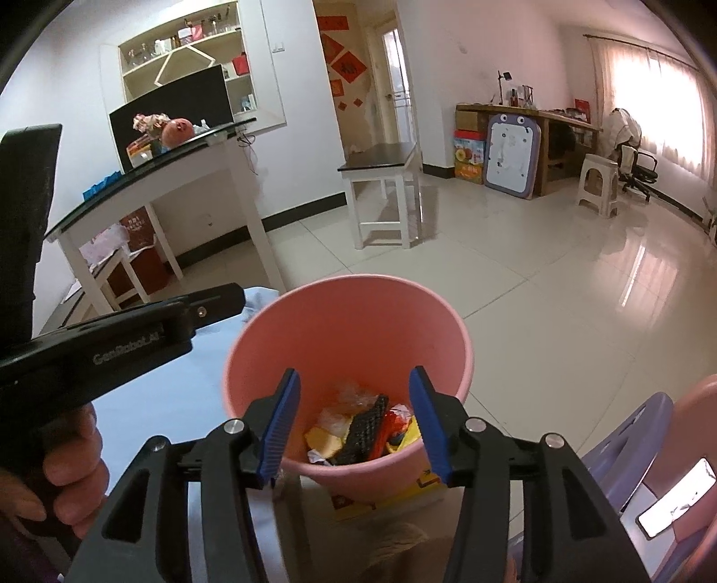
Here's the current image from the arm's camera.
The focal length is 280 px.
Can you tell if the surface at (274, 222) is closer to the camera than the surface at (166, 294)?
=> No.
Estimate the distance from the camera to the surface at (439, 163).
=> Somewhere near 232 centimetres.
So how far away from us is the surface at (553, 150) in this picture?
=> The camera is 220 centimetres from the surface at (553, 150).
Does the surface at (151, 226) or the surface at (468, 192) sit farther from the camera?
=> I'd go with the surface at (468, 192).
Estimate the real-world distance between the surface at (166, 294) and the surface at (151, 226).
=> Around 45 centimetres, point to point.
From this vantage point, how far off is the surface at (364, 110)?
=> It's roughly 269 centimetres from the lens.
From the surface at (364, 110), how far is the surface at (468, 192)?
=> I'd say 178 centimetres.
